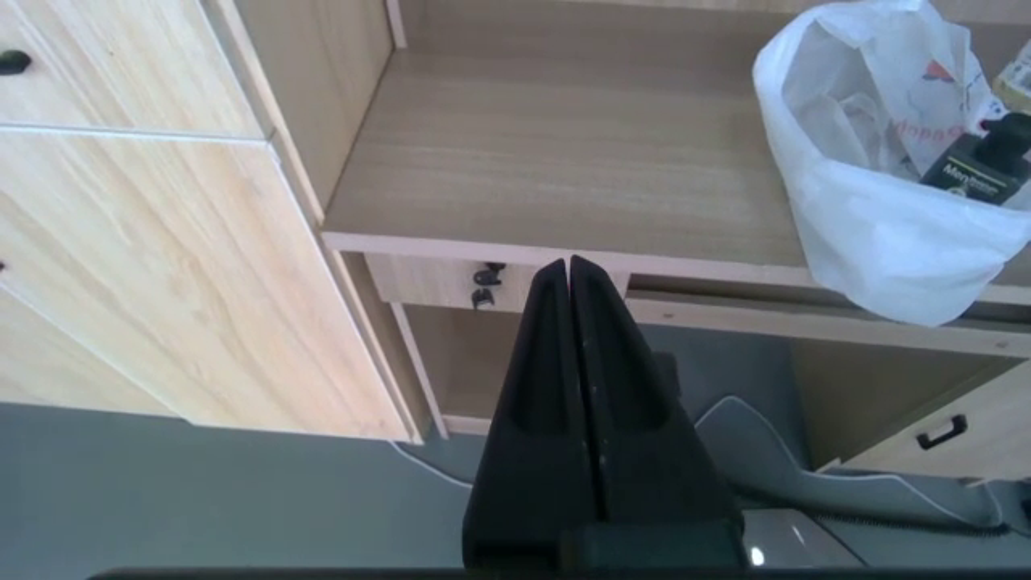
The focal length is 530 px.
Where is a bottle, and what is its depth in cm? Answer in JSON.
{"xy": [983, 168], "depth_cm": 44.9}
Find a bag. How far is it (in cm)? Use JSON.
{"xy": [872, 86], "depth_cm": 60.7}
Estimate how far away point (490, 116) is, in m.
0.625
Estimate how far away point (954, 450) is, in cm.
89.5
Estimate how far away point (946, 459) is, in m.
0.937
